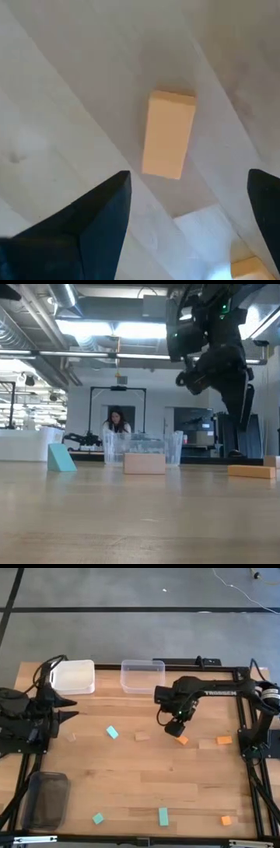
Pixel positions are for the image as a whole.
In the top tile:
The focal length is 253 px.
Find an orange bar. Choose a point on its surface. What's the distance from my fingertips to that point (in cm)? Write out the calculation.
Where the fingertips would meet: pixel (193, 183), depth ~ 10.9 cm
Orange bar: pixel (169, 134), depth ~ 16.8 cm
Ahead = object depth - fingertip depth = 16.8 - 10.9 = 5.9 cm
Right of the fingertips ~ -1.0 cm
Down from the fingertips ~ -2.3 cm
Total distance = sqrt(ahead**2 + right**2 + down**2) = sqrt(5.9**2 + (-1.0)**2 + (-2.3)**2) = 6.4 cm
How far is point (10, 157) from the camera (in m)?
0.22
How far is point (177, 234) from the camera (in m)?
0.23
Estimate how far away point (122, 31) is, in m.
0.15
